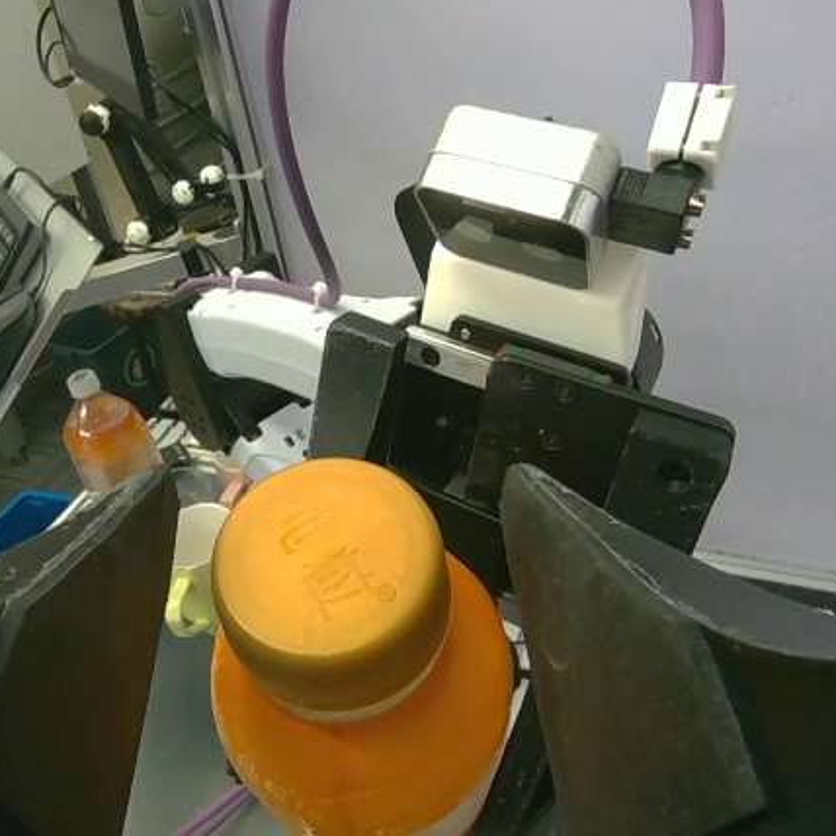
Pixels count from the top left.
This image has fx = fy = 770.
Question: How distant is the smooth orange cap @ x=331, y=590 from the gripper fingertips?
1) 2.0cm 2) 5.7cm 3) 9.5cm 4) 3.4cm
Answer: 4) 3.4cm

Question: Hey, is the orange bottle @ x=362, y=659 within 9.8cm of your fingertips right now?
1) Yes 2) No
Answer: 1) Yes

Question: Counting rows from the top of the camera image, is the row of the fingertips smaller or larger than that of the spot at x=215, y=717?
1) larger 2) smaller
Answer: 2) smaller

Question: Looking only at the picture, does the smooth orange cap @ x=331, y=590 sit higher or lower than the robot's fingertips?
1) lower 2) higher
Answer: 1) lower

